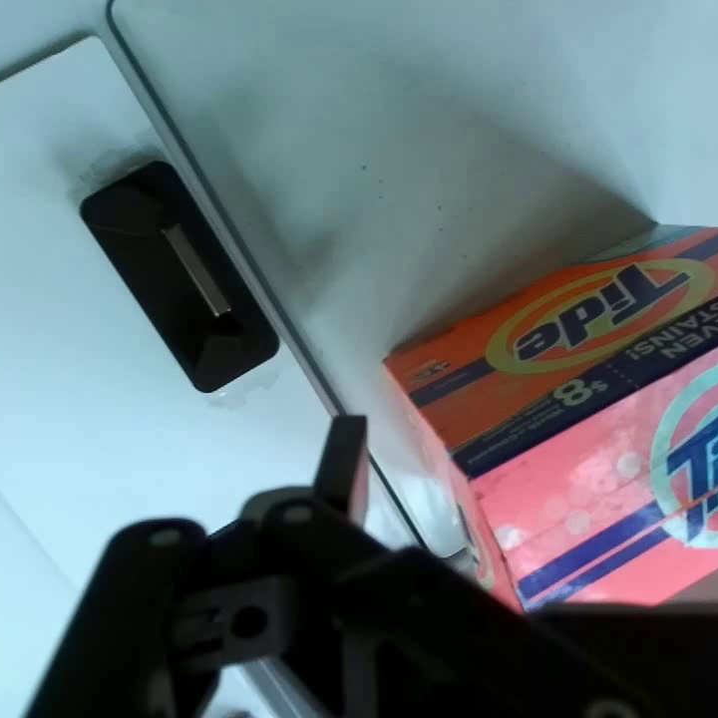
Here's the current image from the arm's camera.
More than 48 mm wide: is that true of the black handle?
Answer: Yes
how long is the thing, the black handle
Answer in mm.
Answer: Around 135 mm
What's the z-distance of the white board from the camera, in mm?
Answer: Around 446 mm
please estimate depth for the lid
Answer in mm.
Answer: Around 486 mm
